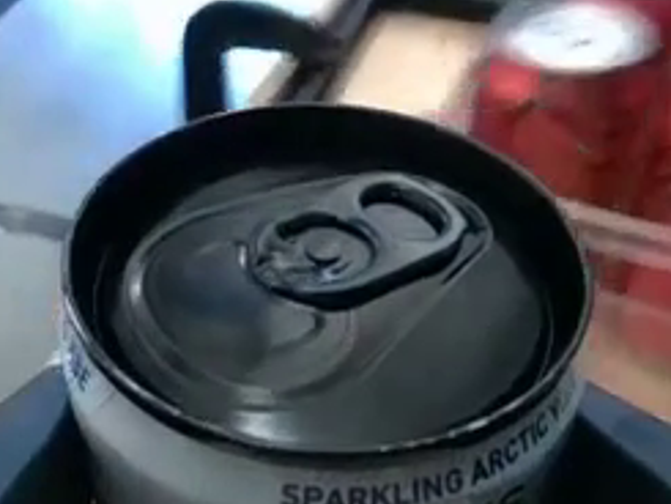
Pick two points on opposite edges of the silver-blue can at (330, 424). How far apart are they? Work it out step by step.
Real size ≈ 4.8 cm
Edges: (78, 424), (571, 424)
Size in the image = 571 − 78 = 493 px
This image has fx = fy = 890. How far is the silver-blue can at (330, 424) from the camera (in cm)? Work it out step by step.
Distance from the camera = focal length × real size / size in the image = 890 × 4.8 / 493 = 8.7 cm
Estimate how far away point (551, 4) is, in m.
0.35
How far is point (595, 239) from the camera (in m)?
0.31
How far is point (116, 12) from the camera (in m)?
2.43
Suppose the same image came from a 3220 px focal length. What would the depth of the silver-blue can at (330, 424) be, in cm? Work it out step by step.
Distance from the camera = focal length × real size / size in the image = 3220 × 4.8 / 493 = 31.4 cm
